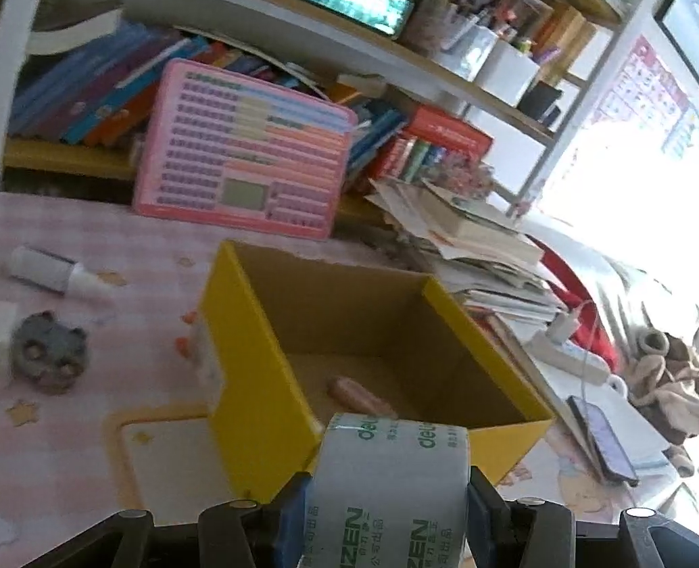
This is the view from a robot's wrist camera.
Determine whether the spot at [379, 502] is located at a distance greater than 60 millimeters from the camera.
Yes.
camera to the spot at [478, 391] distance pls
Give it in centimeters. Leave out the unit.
46.2
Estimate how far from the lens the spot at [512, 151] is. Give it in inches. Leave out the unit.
48.4
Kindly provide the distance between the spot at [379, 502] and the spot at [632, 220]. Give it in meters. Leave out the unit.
2.006
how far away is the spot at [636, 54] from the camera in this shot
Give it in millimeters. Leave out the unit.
1254
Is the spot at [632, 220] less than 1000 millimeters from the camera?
No.
